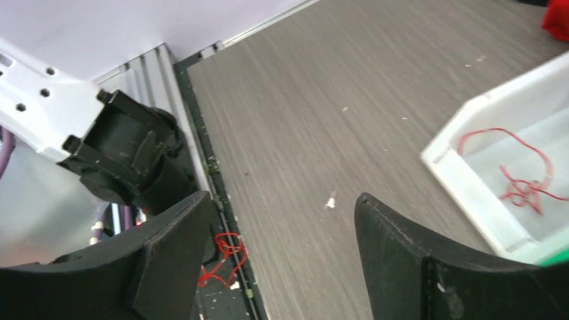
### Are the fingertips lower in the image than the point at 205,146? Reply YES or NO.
YES.

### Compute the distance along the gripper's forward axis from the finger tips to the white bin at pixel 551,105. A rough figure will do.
Only counting the approach direction, the white bin at pixel 551,105 is forward of the fingertip plane by 15 cm.

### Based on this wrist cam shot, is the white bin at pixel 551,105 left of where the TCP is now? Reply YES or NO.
NO

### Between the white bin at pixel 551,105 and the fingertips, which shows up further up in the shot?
The white bin at pixel 551,105 is further up in the shot.

